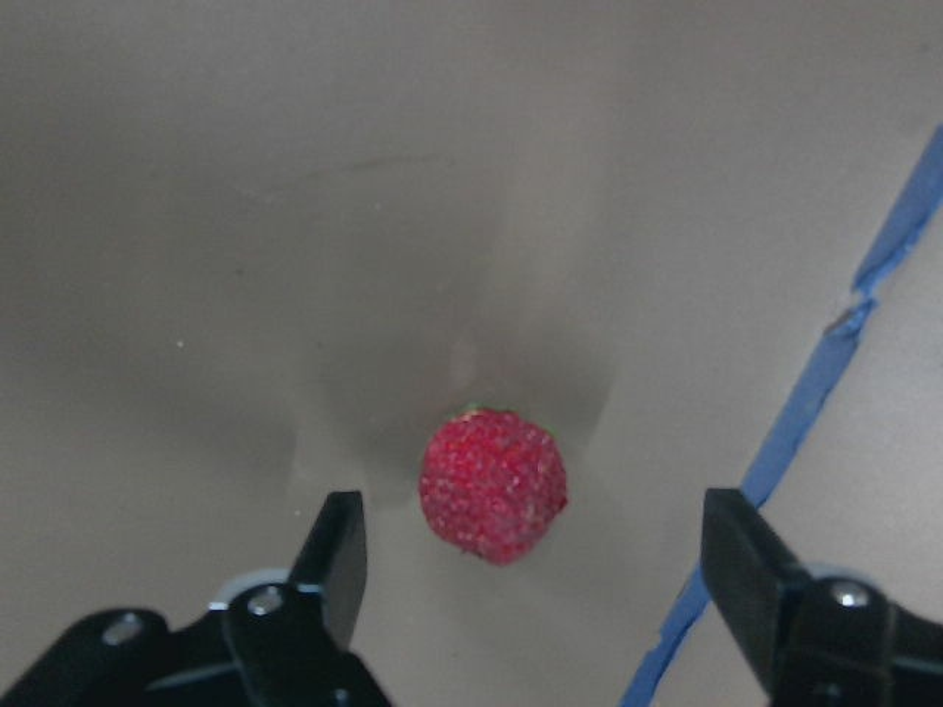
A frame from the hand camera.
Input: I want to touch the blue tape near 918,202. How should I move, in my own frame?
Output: 7.9 centimetres right, 7.1 centimetres up, 0.0 centimetres forward
